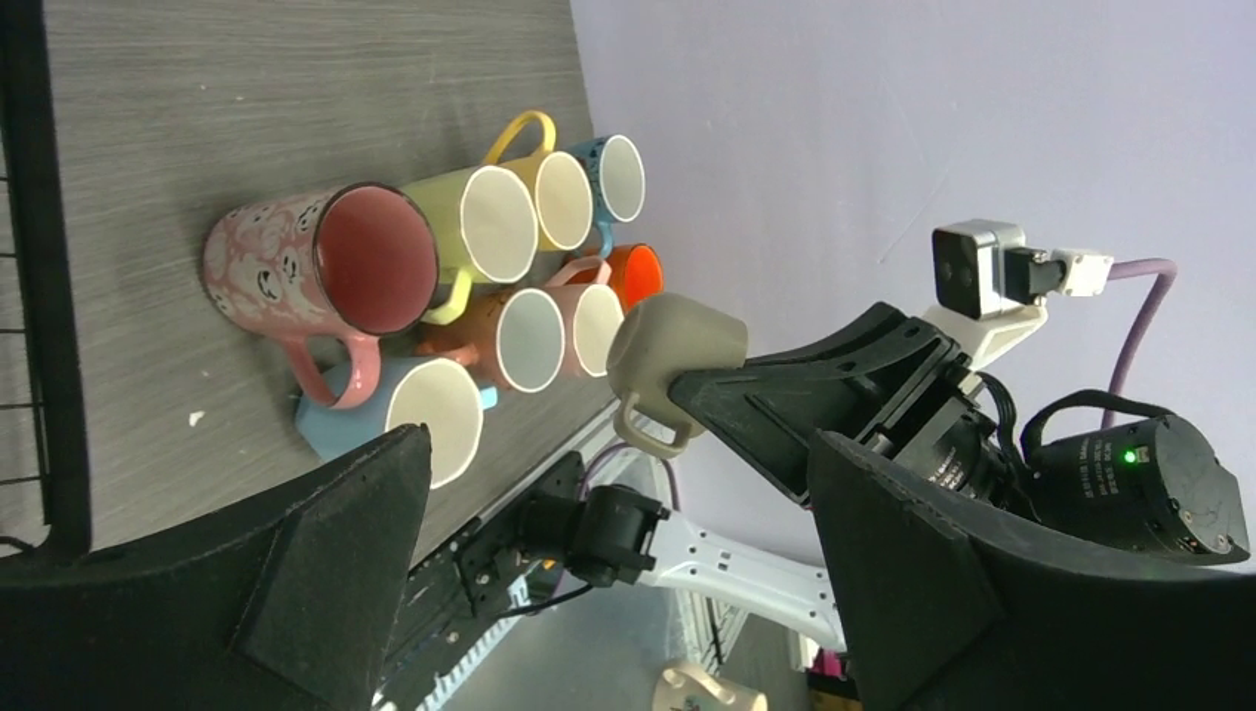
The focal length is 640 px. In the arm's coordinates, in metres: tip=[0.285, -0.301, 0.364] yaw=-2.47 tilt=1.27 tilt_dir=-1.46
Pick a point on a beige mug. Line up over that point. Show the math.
Beige mug: at (677, 336)
Going straight down, the gripper lands at: (84, 419)
Error right in the image ≈ 0.146 m
Error up in the image ≈ 0.039 m
Image right, in the arm's axes = (cos(yaw), sin(yaw)) = (cos(-2.47), sin(-2.47)) = (-0.783, -0.622)
Image up, in the arm's axes = (-sin(yaw), cos(yaw)) = (0.622, -0.783)
Move = error right × image right + error up × image up = 0.146 × (-0.783, -0.622) + 0.039 × (0.622, -0.783) = (-0.090, -0.121) m
Goal = tip + move = (0.285, -0.301) + (-0.090, -0.121) = (0.195, -0.422) m
Length of the move = √((-0.090)² + (-0.121)²) = 0.151 m
Lined up already (within 0.02 m)? 0.151 ≥ 0.02, so no
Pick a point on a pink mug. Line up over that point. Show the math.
Pink mug: at (590, 310)
Going straight down, the gripper lands at: (84, 419)
Error right in the image ≈ 0.340 m
Error up in the image ≈ 0.089 m
Image right, in the arm's axes = (cos(yaw), sin(yaw)) = (cos(-2.47), sin(-2.47)) = (-0.783, -0.622)
Image up, in the arm's axes = (-sin(yaw), cos(yaw)) = (0.622, -0.783)
Move = error right × image right + error up × image up = 0.340 × (-0.783, -0.622) + 0.089 × (0.622, -0.783) = (-0.211, -0.281) m
Goal = tip + move = (0.285, -0.301) + (-0.211, -0.281) = (0.074, -0.582) m
Length of the move = √((-0.211)² + (-0.281)²) = 0.351 m
Lined up already (within 0.02 m)? 0.351 ≥ 0.02, so no
